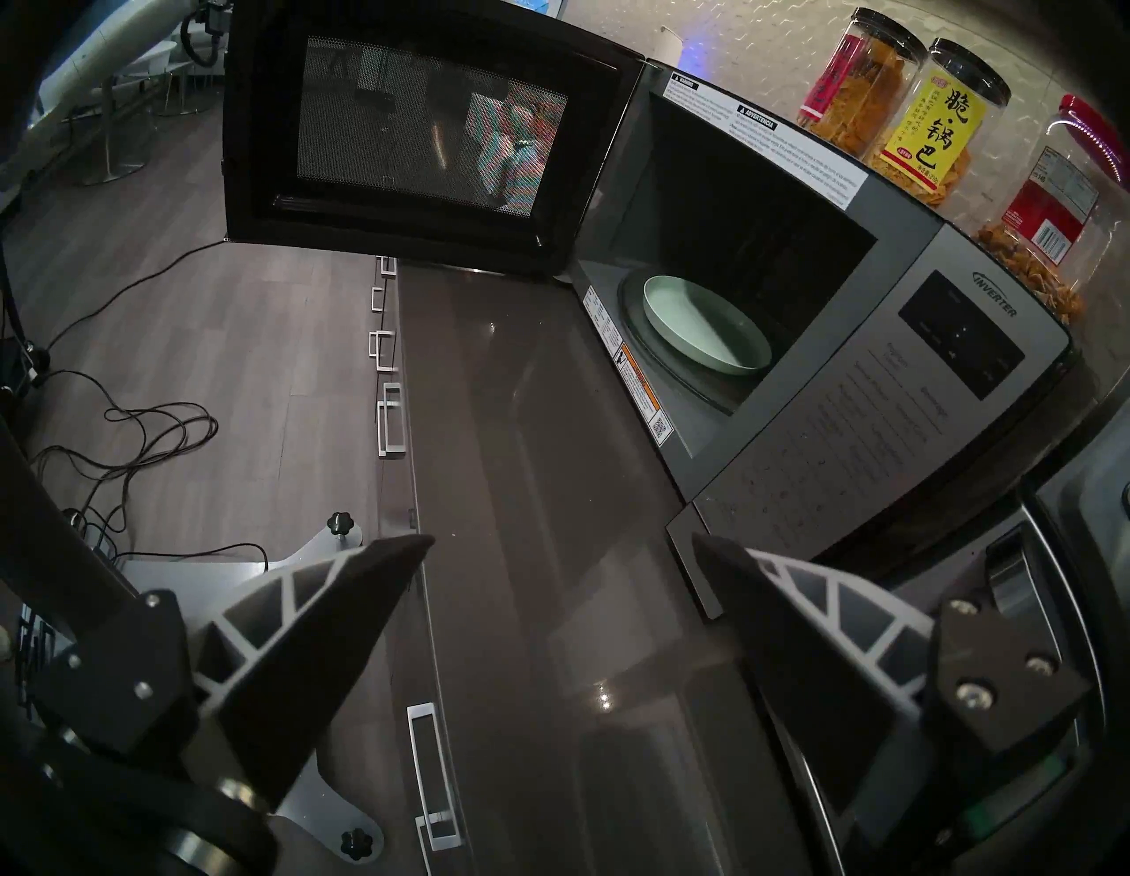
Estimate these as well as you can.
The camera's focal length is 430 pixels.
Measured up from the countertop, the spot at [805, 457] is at 0.16 metres.
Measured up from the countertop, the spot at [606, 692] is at 0.00 metres.
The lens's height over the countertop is 0.30 metres.
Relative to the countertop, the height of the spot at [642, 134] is 0.22 metres.
